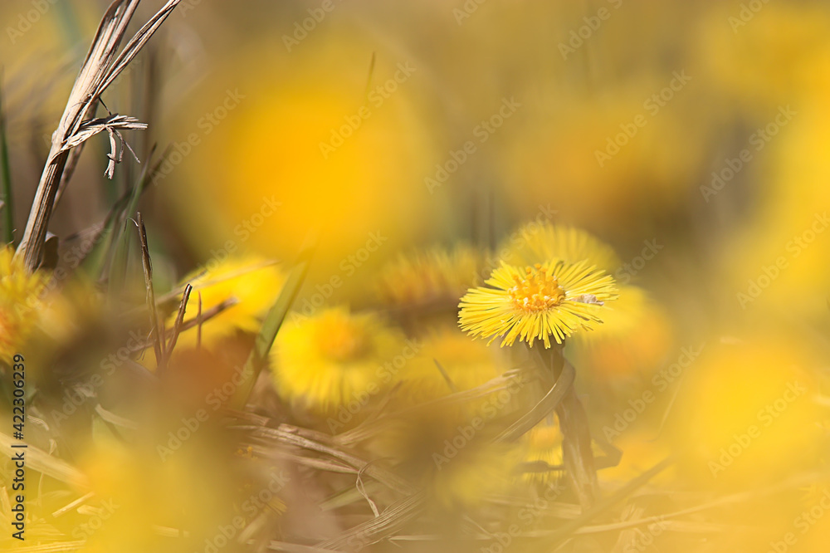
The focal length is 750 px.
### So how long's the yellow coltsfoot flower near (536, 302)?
roughly 1.0 inches

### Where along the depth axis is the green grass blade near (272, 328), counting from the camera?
roughly 5.1 inches

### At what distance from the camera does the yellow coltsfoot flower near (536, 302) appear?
roughly 4.6 inches

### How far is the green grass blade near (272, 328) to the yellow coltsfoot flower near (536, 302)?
roughly 1.8 inches

